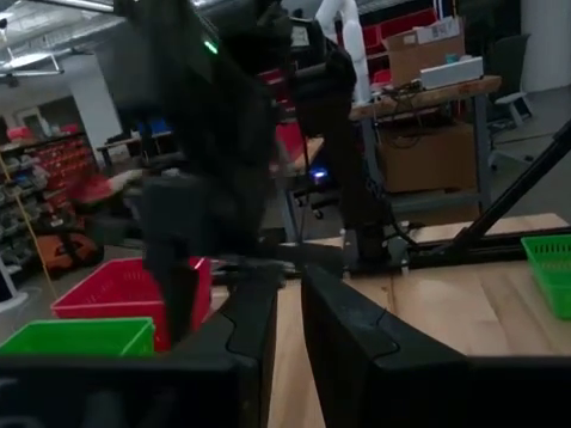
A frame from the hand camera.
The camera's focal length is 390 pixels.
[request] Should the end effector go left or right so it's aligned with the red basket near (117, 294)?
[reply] left
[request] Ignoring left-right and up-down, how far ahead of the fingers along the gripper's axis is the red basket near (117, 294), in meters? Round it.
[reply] 0.34
